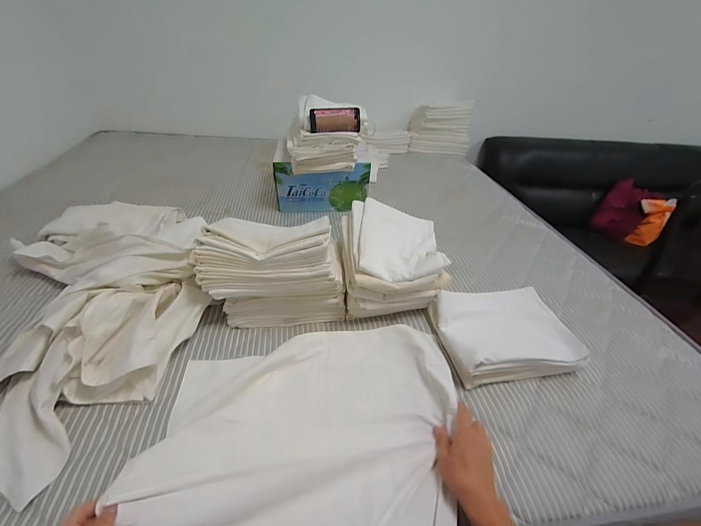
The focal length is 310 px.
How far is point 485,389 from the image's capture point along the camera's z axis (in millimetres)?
600

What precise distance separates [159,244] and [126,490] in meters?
0.455

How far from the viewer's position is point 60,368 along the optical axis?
1.609ft

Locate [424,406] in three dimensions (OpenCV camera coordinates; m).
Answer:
(0.134, 0.260, 0.558)

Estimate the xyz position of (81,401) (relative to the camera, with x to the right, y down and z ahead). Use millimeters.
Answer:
(-439, 227, 502)

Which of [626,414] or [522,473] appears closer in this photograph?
[522,473]

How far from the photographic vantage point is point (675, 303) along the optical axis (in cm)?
116.1

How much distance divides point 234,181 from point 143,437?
99.1cm

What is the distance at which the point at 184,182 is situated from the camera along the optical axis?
1.222 meters

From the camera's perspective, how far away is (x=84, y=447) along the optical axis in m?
0.466

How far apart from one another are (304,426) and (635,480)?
1.785ft

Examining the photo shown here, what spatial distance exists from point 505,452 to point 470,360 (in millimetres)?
152

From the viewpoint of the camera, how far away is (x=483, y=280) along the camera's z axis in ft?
2.792

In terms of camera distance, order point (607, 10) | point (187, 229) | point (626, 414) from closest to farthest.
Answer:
point (626, 414), point (187, 229), point (607, 10)

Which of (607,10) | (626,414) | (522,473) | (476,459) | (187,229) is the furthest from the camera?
(607,10)

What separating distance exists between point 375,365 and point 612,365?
50.2 centimetres

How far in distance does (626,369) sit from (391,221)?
0.612m

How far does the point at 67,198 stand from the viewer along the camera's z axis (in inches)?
39.99

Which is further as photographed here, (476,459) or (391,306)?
(391,306)

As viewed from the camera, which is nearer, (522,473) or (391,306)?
(522,473)

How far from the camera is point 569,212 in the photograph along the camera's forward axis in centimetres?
167.5

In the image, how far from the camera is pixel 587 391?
597 millimetres

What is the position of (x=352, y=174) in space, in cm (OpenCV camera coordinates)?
(0.8, -30.7, 106.7)
